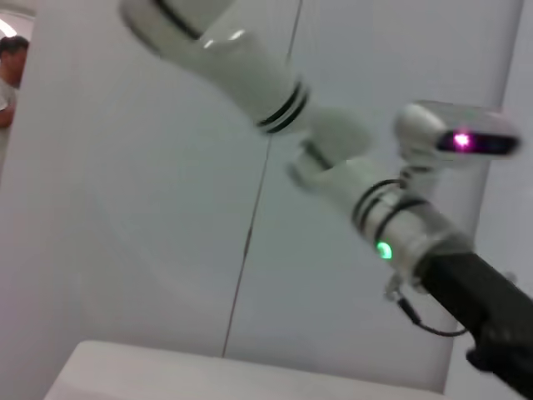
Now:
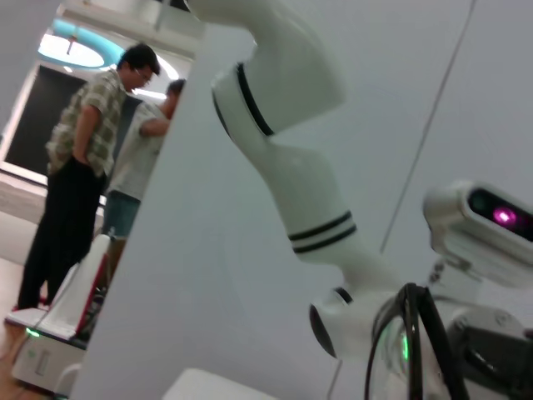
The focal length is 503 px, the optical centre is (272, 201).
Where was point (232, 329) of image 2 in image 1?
[124, 292]
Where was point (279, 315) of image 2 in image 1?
[169, 270]
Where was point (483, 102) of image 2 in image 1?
[332, 43]
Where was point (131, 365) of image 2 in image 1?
[20, 347]
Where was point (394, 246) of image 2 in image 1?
[269, 187]
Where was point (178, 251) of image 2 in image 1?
[52, 223]
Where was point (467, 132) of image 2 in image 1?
[321, 73]
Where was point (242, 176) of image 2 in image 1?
[110, 137]
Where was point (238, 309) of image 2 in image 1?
[127, 271]
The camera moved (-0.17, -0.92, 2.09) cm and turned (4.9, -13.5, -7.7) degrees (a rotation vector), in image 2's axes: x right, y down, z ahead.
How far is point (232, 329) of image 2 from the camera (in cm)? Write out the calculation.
In image 1: (124, 292)
Lens distortion: small
Without the rotation = (124, 292) rotated by (-4.9, 13.5, 7.7) degrees = (232, 320)
Disparity in y = 320 − 329 = -9 px, too small to triangulate
Estimated depth ≈ 74.6 cm
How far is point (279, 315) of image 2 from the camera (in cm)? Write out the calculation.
In image 1: (169, 270)
Lens distortion: small
Without the rotation = (169, 270) rotated by (-4.9, 13.5, 7.7) degrees = (277, 306)
Disparity in y = 306 − 315 = -9 px, too small to triangulate
Estimated depth ≈ 74.0 cm
